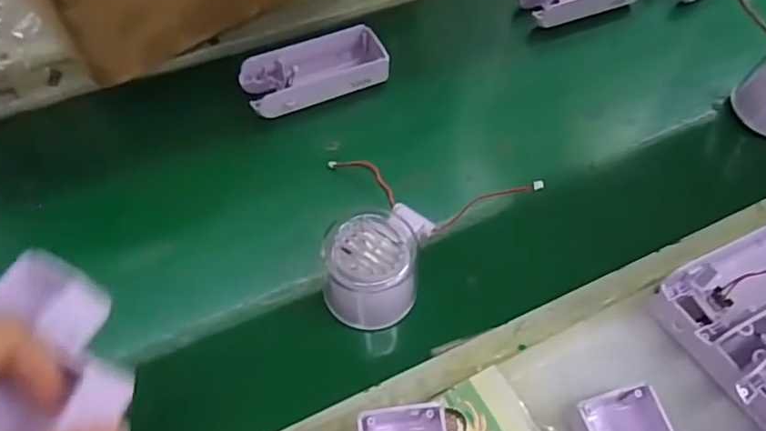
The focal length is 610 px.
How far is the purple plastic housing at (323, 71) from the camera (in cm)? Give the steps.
Edges: (246, 92), (384, 46)
Physical size ≈ 11.2 cm
Apparent size = √((384 − 246)² + (92 − 46)²) = 145 px
Depth = focal length × physical size / apparent size = 610 × 11.2 / 145 = 47.1 cm
